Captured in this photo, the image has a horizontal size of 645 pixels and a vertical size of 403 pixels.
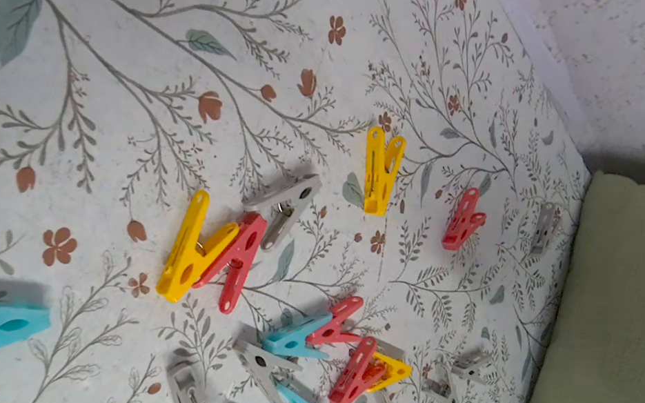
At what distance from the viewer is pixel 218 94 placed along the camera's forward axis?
0.829ft

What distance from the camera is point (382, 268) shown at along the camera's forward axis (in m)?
0.371

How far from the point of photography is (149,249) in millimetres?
226

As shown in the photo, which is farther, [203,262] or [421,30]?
[421,30]

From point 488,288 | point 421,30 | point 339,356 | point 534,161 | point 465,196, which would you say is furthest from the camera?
point 534,161

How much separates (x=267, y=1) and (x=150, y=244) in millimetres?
144

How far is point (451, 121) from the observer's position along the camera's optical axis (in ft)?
1.386

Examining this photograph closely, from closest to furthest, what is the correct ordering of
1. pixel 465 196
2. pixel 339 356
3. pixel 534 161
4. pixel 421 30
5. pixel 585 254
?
pixel 339 356 < pixel 421 30 < pixel 465 196 < pixel 534 161 < pixel 585 254

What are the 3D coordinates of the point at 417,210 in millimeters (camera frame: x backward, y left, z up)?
(-399, -73, -10)

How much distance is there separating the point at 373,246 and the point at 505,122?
0.684 feet

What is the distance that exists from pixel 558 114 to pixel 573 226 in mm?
150

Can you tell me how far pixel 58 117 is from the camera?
0.192m

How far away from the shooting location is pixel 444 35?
0.404 metres

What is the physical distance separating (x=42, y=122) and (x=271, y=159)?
0.131 metres

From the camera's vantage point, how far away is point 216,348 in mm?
260

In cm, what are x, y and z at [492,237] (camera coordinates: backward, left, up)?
(-49.9, -16.3, -3.8)

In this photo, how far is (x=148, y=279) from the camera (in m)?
0.226

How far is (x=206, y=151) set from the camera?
24.9 cm

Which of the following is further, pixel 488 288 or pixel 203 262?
pixel 488 288

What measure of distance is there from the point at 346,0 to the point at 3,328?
26.8 centimetres

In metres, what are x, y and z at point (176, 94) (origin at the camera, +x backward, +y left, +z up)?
(-0.234, 0.076, 0.050)

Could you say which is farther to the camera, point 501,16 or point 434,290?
point 501,16

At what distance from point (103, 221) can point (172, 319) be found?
0.064 m
